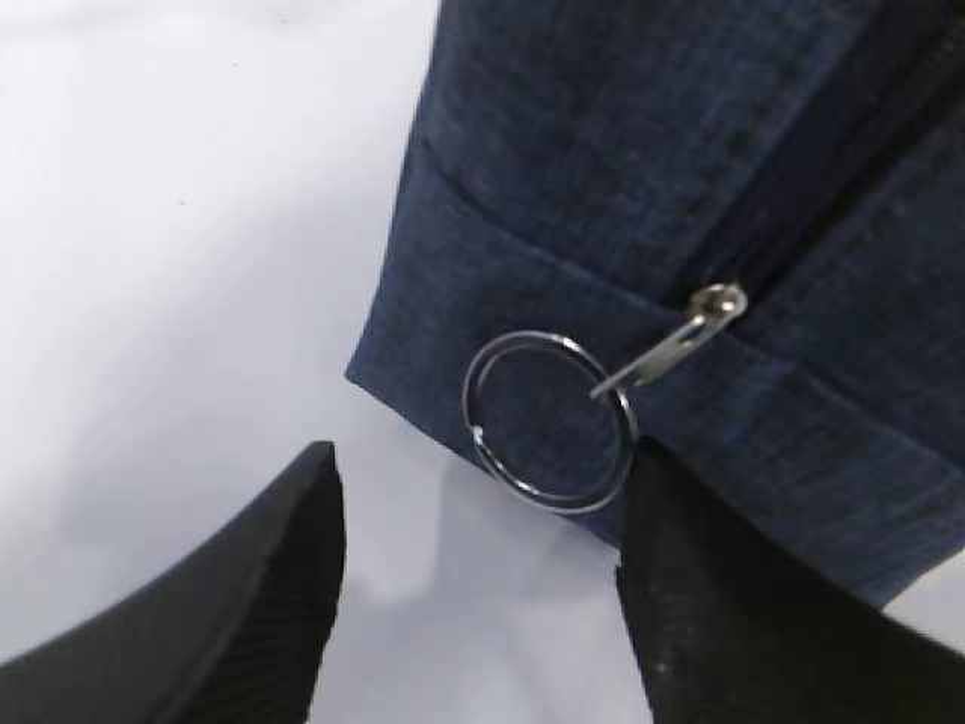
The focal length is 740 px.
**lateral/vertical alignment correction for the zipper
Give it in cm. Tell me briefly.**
Move 4.3 cm to the right and 6.6 cm up to align with the zipper.

